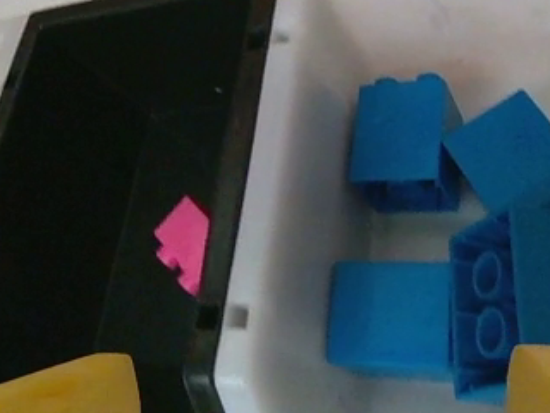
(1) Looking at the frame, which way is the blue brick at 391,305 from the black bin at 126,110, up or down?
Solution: down
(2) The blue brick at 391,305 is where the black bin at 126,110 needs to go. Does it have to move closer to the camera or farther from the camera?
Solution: closer
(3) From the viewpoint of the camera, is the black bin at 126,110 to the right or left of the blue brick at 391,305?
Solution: left
